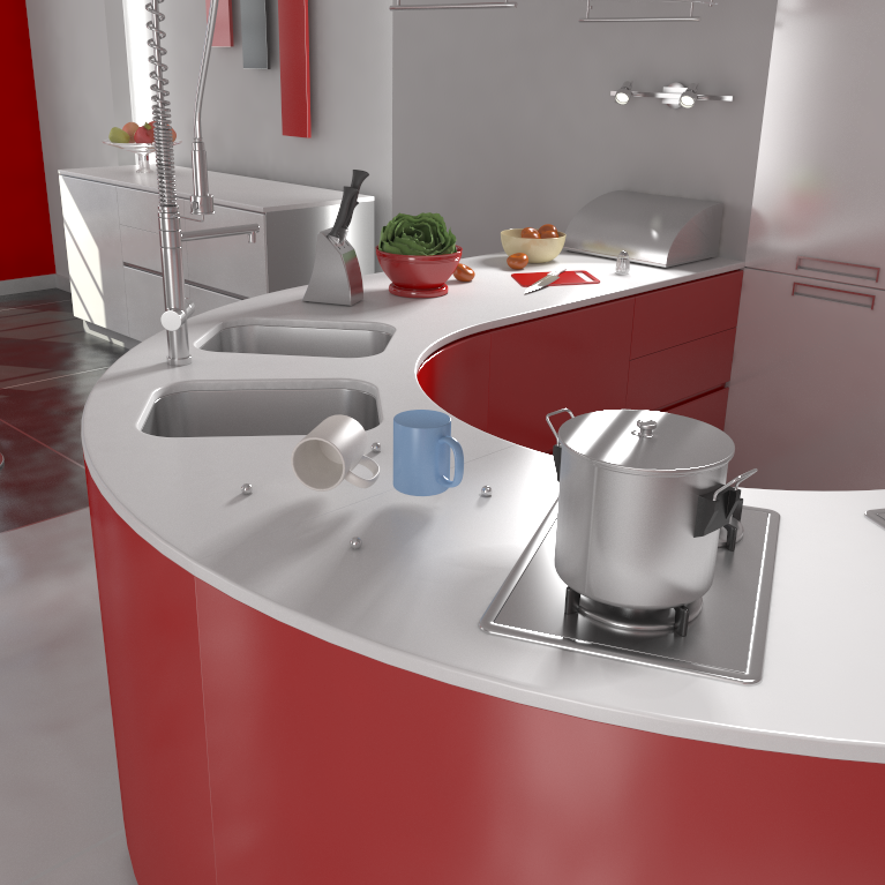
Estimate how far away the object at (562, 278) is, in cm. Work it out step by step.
Opposite edges: (514, 280), (594, 276)
Actual size ≈ 22.9 cm
Size in pixels = sqrt((594 - 514)^2 + (280 - 276)^2) = 80 px
Focal length ≈ 1020 px
Depth = focal length * actual size / size in pixels = 1020 * 22.9 / 80 = 292.0 cm
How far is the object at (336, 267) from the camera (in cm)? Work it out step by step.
Opposite edges: (329, 230), (329, 304)
Actual size ≈ 18.6 cm
Size in pixels = 304 - 230 = 74 px
Depth = focal length * actual size / size in pixels = 1020 * 18.6 / 74 = 256.4 cm
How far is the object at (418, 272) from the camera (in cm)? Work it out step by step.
Opposite edges: (376, 254), (462, 250)
Actual size ≈ 22.8 cm
Size in pixels = sqrt((462 - 376)^2 + (254 - 250)^2) = 86 px
Depth = focal length * actual size / size in pixels = 1020 * 22.8 / 86 = 270.4 cm
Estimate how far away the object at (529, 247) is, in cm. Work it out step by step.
Opposite edges: (500, 238), (564, 244)
Actual size ≈ 19.9 cm
Size in pixels = sqrt((564 - 500)^2 + (244 - 238)^2) = 64 px
Depth = focal length * actual size / size in pixels = 1020 * 19.9 / 64 = 317.2 cm
